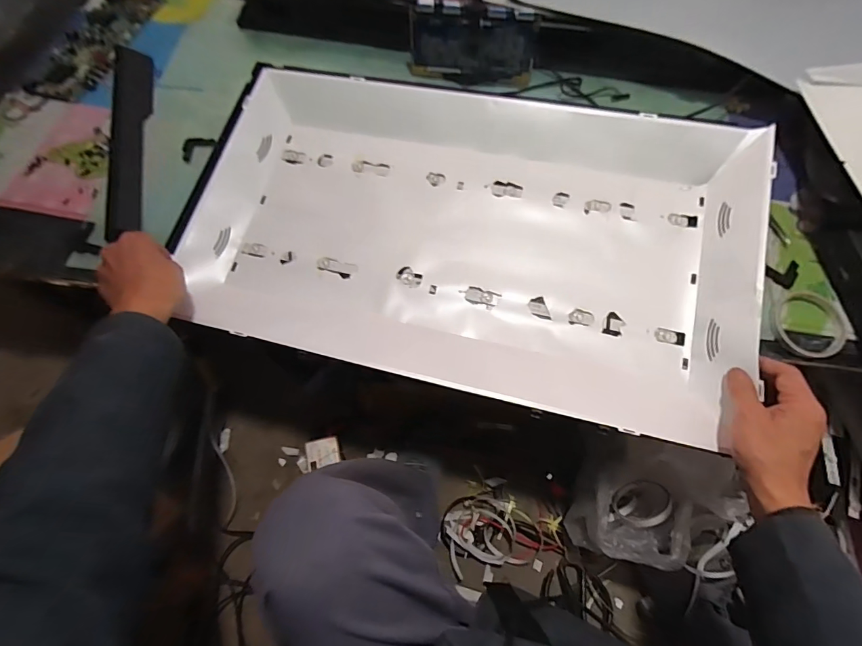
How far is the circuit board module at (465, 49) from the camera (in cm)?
65.9
